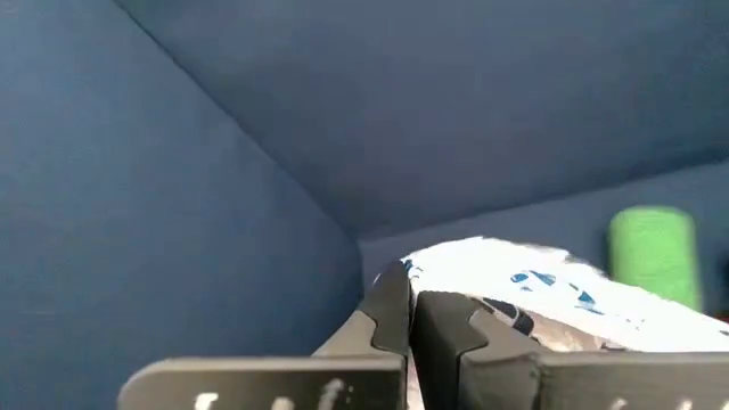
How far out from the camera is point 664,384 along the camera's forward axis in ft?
0.116

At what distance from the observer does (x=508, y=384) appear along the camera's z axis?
43 mm

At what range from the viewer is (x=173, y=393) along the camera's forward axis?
36 mm

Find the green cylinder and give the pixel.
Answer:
[653,253]

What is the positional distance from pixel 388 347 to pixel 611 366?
33mm

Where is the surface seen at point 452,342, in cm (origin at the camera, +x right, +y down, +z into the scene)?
(1.5, 2.3, 6.3)

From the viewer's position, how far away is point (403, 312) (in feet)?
0.241

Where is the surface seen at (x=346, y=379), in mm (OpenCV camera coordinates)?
(-2, 16, 35)

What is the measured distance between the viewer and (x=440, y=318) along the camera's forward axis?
72mm

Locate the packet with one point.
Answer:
(547, 293)

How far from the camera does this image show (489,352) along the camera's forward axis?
0.057 meters

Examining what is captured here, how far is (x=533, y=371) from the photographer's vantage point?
0.038 metres

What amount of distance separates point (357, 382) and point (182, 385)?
17 mm

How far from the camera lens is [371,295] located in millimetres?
82
